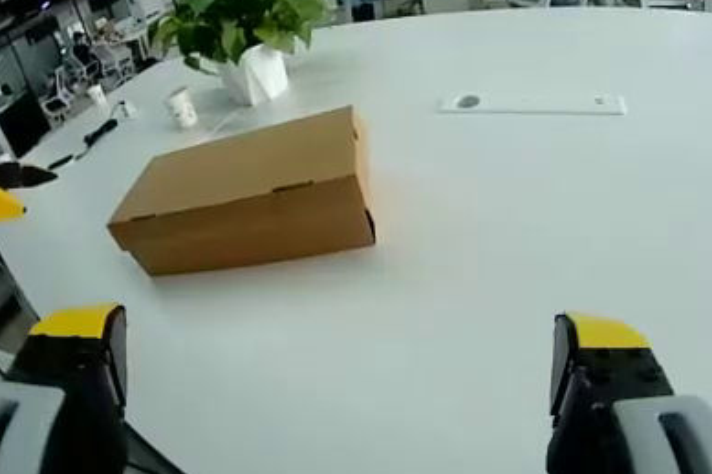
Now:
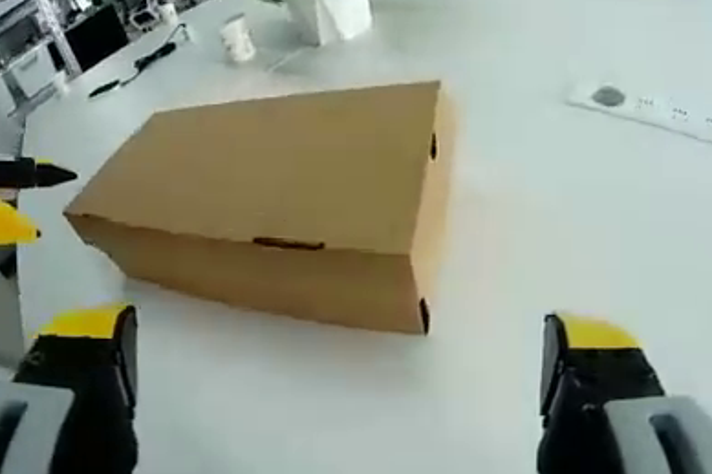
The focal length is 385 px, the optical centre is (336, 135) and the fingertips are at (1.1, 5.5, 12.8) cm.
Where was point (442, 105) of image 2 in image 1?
[356, 116]
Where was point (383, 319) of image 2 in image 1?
[341, 234]
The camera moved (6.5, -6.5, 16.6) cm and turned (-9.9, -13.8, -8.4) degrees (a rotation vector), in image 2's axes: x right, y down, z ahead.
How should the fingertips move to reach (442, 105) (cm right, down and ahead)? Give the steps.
Same point in image 1: (356, 116)
Lens distortion: small
With the camera's turn undone = (356, 116) rotated by (9.9, 13.8, 8.4) degrees = (462, 56)
Shift in y = 56 - 105 = -49 px
Pixels from centre = 56 - 135 = -79 px
Depth = (focal length * move down - pixels from centre * move ahead) / shift = (385 * (-6.5) - (-79) * 16.6) / (-49) = (-2502.5 - (-1311.4)) / (-49) = -1191.1 / (-49) = 24.3 cm
Right of the camera ~ 6.9 cm
Down from the camera ~ -1.9 cm
Offset = (right, down, depth) - fingertips = (6.9, -1.9, 24.3) - (1.1, 5.5, 12.8) = (5.8, -7.4, 11.5) cm
Would the fingertips close on that exact spot? no
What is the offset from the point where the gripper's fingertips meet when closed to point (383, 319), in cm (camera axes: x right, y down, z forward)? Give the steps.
Same point in image 1: (341, 234)
Lens distortion: too large to triangulate
Estimated depth ~ 20.6 cm
Right of the camera ~ 2.7 cm
Down from the camera ~ 10.8 cm
Offset = (right, down, depth) - fingertips = (2.7, 10.8, 20.6) - (1.1, 5.5, 12.8) = (1.6, 5.3, 7.8) cm
Would the fingertips close on that exact spot? no
